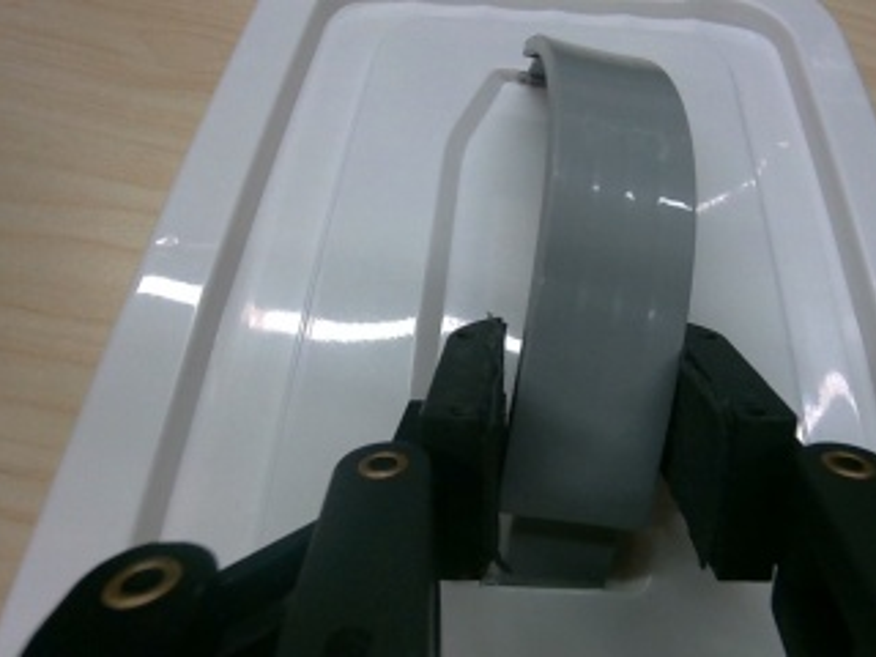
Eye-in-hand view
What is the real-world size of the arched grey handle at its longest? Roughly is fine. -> 72 mm or so.
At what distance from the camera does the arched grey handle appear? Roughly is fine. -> Somewhere near 80 mm.
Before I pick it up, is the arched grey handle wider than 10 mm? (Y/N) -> Y
